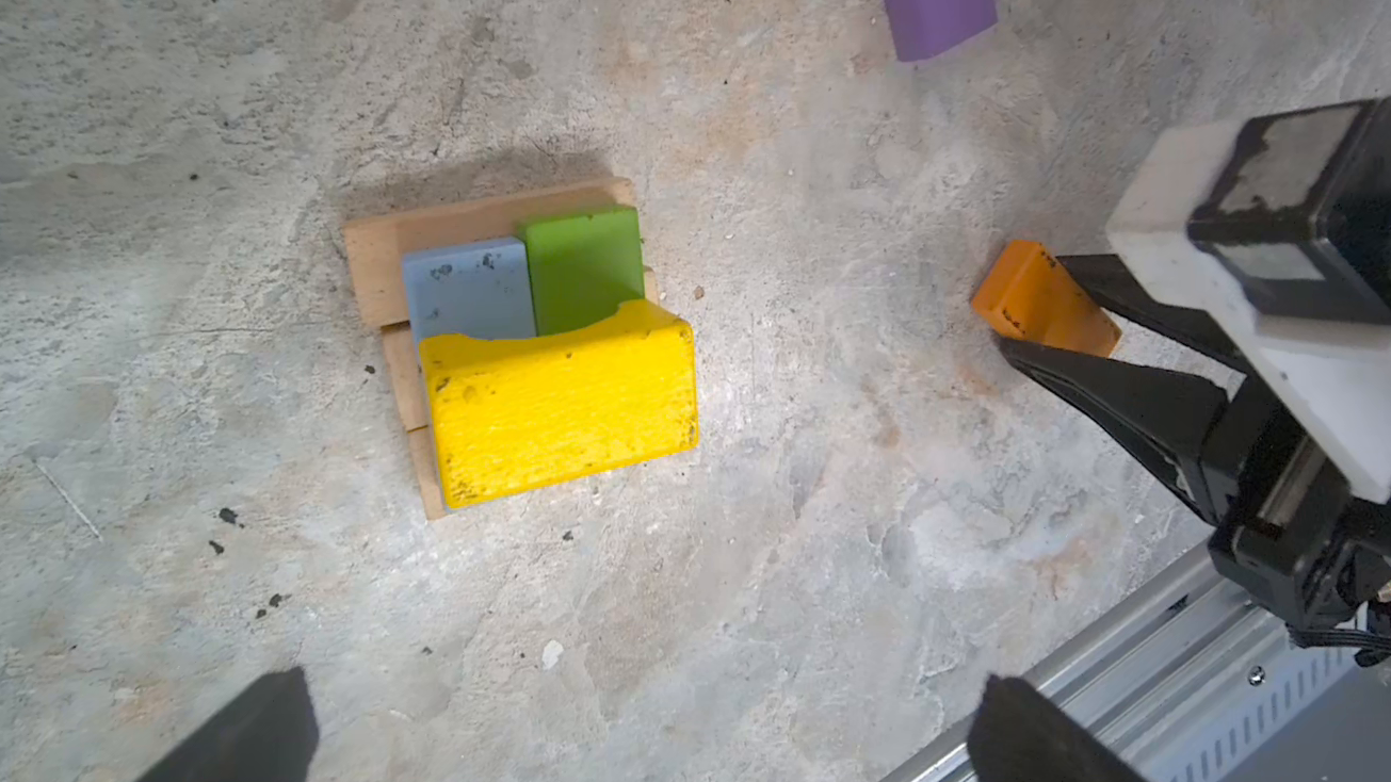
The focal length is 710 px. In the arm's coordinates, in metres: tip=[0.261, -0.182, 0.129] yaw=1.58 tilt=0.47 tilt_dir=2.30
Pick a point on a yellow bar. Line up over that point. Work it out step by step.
Yellow bar: pixel (561, 405)
Going straight down, the gripper lands at: (528, 507)
Gap right in the image ≈ 0.007 m
Gap up in the image ≈ 0.021 m
Image right, in the arm's axes = (cos(yaw), sin(yaw)) = (cos(1.58), sin(1.58)) = (-0.009, 1.000)
Image up, in the arm's axes = (-sin(yaw), cos(yaw)) = (-1.000, -0.009)
Move = gap right × image right + gap up × image up = 0.007 × (-0.009, 1.000) + 0.021 × (-1.000, -0.009) = (-0.021, 0.007) m
Target = tip + move = (0.261, -0.182) + (-0.021, 0.007) = (0.240, -0.175) m
Length of the move = √((-0.021)² + 0.007²) = 0.022 m
Lined up to begin with (within 0.02 m)? 0.022 ≥ 0.02, so no
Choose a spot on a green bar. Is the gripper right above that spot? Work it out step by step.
Green bar: pixel (585, 275)
Going straight down, the gripper lands at: (528, 507)
Gap right in the image ≈ 0.021 m
Gap up in the image ≈ 0.042 m
Image right, in the arm's axes = (cos(yaw), sin(yaw)) = (cos(1.58), sin(1.58)) = (-0.009, 1.000)
Image up, in the arm's axes = (-sin(yaw), cos(yaw)) = (-1.000, -0.009)
Move = gap right × image right + gap up × image up = 0.021 × (-0.009, 1.000) + 0.042 × (-1.000, -0.009) = (-0.042, 0.021) m
Target = tip + move = (0.261, -0.182) + (-0.042, 0.021) = (0.219, -0.161) m
Length of the move = √((-0.042)² + 0.021²) = 0.047 m
Lined up (within 0.02 m)? 0.047 ≥ 0.02, so no
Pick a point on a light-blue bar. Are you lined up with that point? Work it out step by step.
Light-blue bar: pixel (470, 294)
Going straight down, the gripper lands at: (528, 507)
Gap right in the image ≈ -0.007 m
Gap up in the image ≈ 0.039 m
Image right, in the arm's axes = (cos(yaw), sin(yaw)) = (cos(1.58), sin(1.58)) = (-0.009, 1.000)
Image up, in the arm's axes = (-sin(yaw), cos(yaw)) = (-1.000, -0.009)
Move = gap right × image right + gap up × image up = -0.007 × (-0.009, 1.000) + 0.039 × (-1.000, -0.009) = (-0.039, -0.007) m
Target = tip + move = (0.261, -0.182) + (-0.039, -0.007) = (0.222, -0.189) m
Length of the move = √((-0.039)² + (-0.007)²) = 0.040 m
Lined up (within 0.02 m)? 0.040 ≥ 0.02, so no
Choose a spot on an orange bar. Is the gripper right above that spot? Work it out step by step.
Orange bar: pixel (1035, 304)
Going straight down, the gripper lands at: (528, 507)
Gap right in the image ≈ 0.195 m
Gap up in the image ≈ 0.022 m
Image right, in the arm's axes = (cos(yaw), sin(yaw)) = (cos(1.58), sin(1.58)) = (-0.009, 1.000)
Image up, in the arm's axes = (-sin(yaw), cos(yaw)) = (-1.000, -0.009)
Move = gap right × image right + gap up × image up = 0.195 × (-0.009, 1.000) + 0.022 × (-1.000, -0.009) = (-0.024, 0.195) m
Target = tip + move = (0.261, -0.182) + (-0.024, 0.195) = (0.237, 0.013) m
Length of the move = √((-0.024)² + 0.195²) = 0.196 m
Lined up (within 0.02 m)? 0.196 ≥ 0.02, so no
